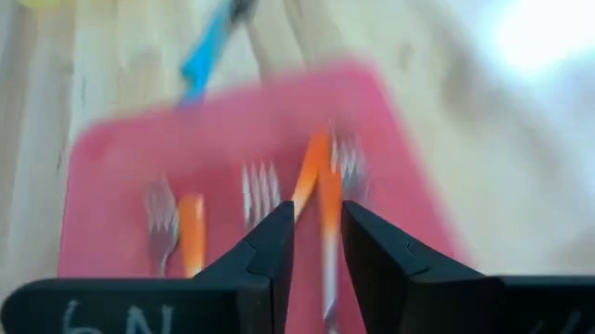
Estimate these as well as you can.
I need to center on the fork at pixel [160, 200]. Shift left or right?
Pretty sure it's left.
What's the approach distance from the fingertips to the fork at pixel [160, 200]? A rough figure will do.
Approximately 11cm.
